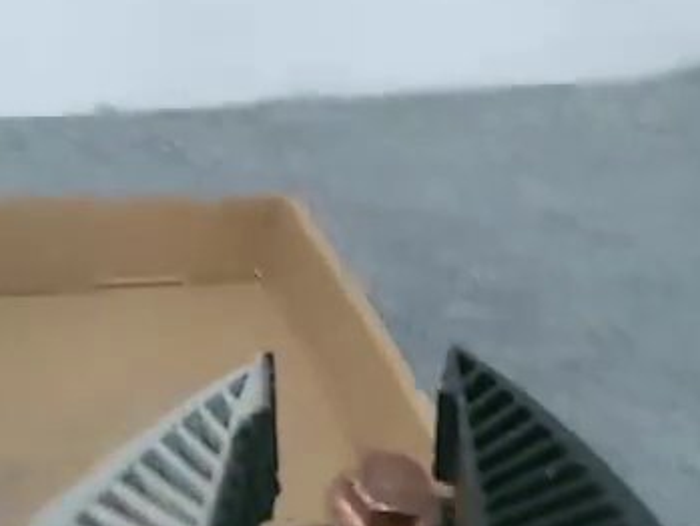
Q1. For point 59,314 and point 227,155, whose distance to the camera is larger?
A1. Point 227,155

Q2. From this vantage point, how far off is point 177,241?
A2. 348 millimetres

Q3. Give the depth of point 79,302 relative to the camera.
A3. 343 millimetres

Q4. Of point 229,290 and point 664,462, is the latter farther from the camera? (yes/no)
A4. No

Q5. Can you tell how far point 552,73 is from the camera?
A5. 592 millimetres

